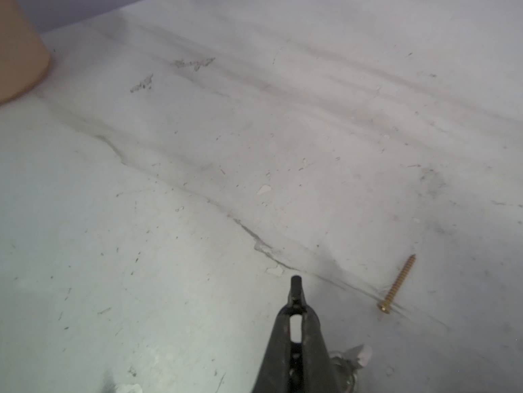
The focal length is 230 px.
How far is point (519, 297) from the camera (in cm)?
12.9
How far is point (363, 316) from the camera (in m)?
0.13
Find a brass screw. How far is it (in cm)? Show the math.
Pixel: (384, 306)
Edges: (382, 311), (409, 256)
Size in pixels = √((409 - 382)² + (311 - 256)²) = 61 px
True size ≈ 3.5 cm
Depth = focal length × true size / size in pixels = 230 × 3.5 / 61 = 13.2 cm
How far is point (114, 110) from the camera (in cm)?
21.6
